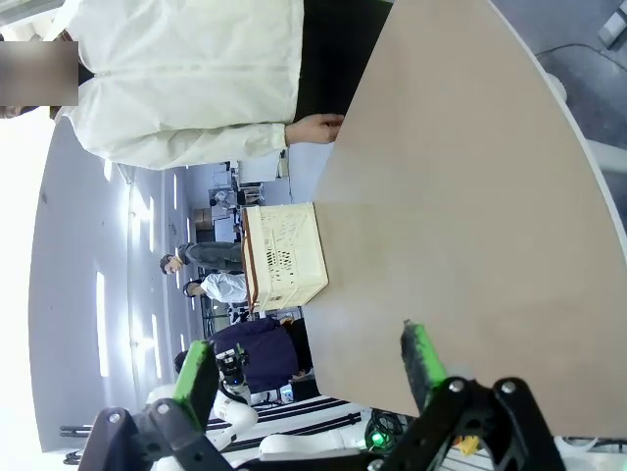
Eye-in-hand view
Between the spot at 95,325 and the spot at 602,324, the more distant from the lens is the spot at 95,325.
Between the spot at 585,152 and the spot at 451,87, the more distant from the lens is the spot at 451,87.
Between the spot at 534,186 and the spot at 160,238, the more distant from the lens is the spot at 160,238.
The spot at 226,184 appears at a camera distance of 5491mm.
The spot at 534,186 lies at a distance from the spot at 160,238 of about 5389mm.
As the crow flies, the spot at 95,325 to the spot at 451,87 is 3358mm.
